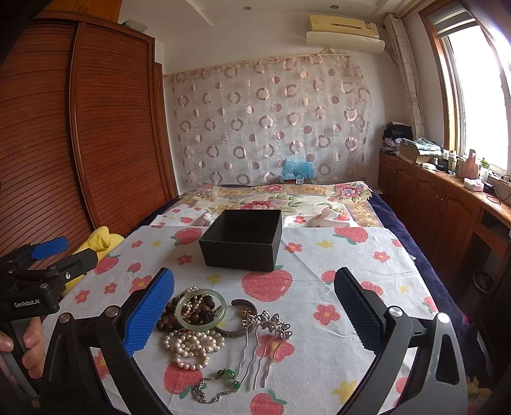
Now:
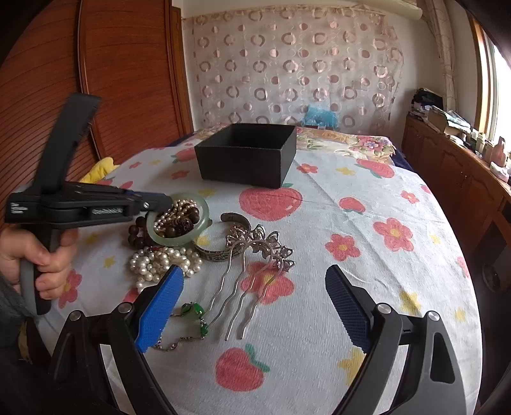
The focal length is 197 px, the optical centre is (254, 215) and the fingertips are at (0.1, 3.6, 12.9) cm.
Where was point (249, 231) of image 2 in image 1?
[257, 315]
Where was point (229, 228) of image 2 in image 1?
[239, 311]
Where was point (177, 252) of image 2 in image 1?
[204, 334]
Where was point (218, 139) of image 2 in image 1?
[215, 228]
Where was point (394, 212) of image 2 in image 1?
[367, 275]
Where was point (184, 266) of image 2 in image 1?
[212, 344]
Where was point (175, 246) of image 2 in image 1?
[202, 330]
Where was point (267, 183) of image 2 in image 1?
[262, 268]
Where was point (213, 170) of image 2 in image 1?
[216, 260]
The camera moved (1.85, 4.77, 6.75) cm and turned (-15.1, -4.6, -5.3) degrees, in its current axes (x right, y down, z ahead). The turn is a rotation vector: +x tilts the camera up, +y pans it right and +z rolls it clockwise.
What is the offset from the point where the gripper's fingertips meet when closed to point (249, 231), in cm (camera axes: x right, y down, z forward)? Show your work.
Match in image 1: (257, 315)
Lens distortion: too large to triangulate
Estimated depth: about 19.1 cm
Right of the camera = (x - centre x) * depth / focal length = (249 - 254) * 19.1 / 197 = -0.5 cm
Down from the camera = (y - centre y) * depth / focal length = (231 - 215) * 19.1 / 197 = 1.6 cm
Offset = (right, down, depth) - fingertips = (-0.5, 1.6, 19.1) - (0.1, 3.6, 12.9) = (-0.6, -2.0, 6.2) cm
Would closing now pinch that exact spot? no
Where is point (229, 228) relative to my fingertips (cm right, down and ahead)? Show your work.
Match in image 1: (239, 311)
Lens distortion: too large to triangulate
Estimated depth: about 21.1 cm
Right of the camera = (x - centre x) * depth / focal length = (229 - 254) * 21.1 / 197 = -2.7 cm
Down from the camera = (y - centre y) * depth / focal length = (228 - 215) * 21.1 / 197 = 1.4 cm
Offset = (right, down, depth) - fingertips = (-2.7, 1.4, 21.1) - (0.1, 3.6, 12.9) = (-2.8, -2.2, 8.2) cm
Would closing now pinch that exact spot? no
